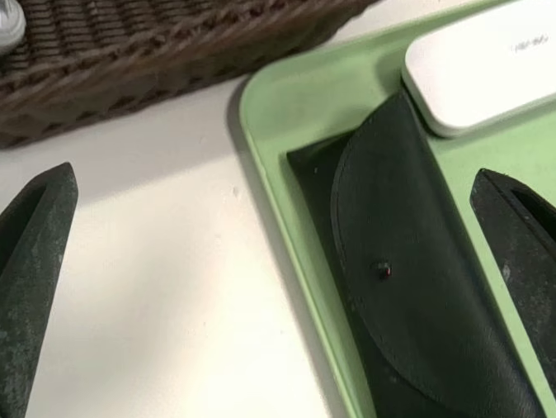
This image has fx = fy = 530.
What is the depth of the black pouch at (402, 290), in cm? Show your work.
Physical size: about 6.7 cm
Edge pixels: (347, 314), (476, 259)
Apparent size = sqrt((476 - 347)^2 + (314 - 259)^2) = 140 px
Distance = focal length * physical size / apparent size = 530 * 6.7 / 140 = 25.4 cm
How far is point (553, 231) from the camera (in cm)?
9.8
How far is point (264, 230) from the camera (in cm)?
29.9
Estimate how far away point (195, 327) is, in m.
0.283
